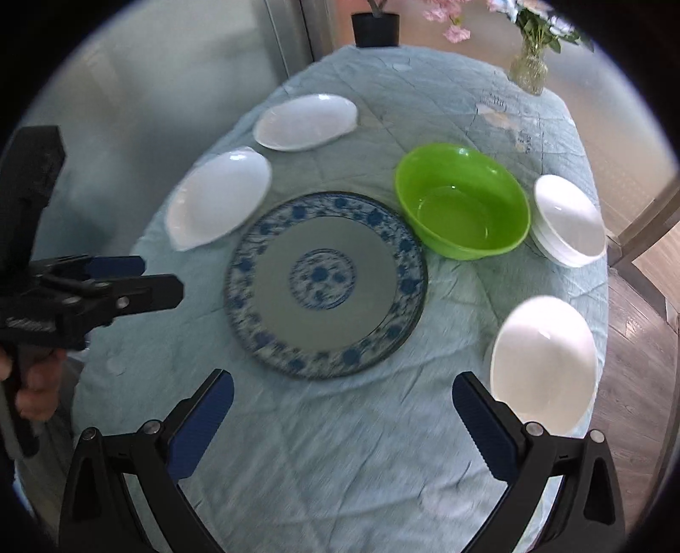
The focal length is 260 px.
After spinning the image half a turn, is the white bowl located at column 213, row 200 on the left-hand side?
=> no
Which border of the frame, right or left, lies nearest the green bowl located at column 463, row 204?
=> right
